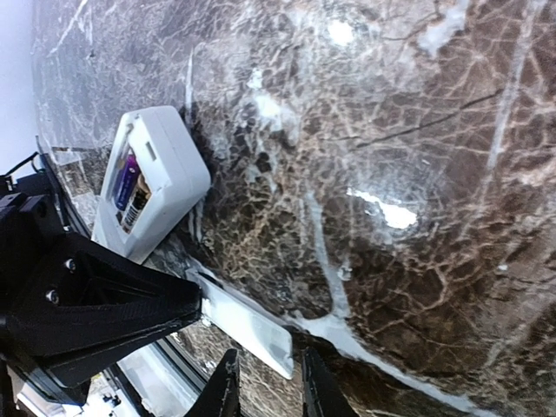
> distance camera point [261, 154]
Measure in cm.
8.0
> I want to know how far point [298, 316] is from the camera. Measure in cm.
9.1
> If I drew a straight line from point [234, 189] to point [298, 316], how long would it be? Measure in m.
0.045
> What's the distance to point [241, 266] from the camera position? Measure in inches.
4.1
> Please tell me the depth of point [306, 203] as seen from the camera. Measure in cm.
7.6
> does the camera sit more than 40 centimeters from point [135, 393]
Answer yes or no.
Yes.
